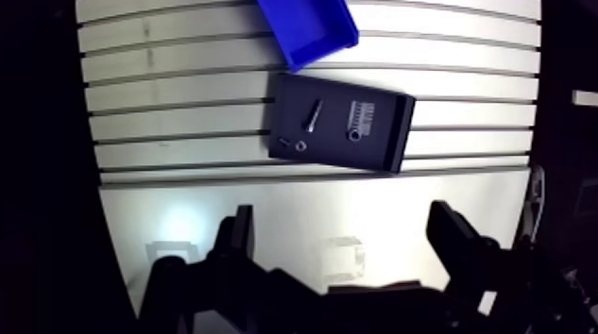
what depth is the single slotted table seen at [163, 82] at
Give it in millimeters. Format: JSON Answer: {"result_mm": 517}
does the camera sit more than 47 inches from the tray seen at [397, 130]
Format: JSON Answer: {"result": false}
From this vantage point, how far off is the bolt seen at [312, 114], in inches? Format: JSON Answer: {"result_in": 21.3}
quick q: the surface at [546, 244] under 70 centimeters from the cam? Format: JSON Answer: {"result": false}
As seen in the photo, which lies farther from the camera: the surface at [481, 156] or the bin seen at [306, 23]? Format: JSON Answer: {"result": "surface at [481, 156]"}
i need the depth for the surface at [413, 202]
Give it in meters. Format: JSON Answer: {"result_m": 0.604}
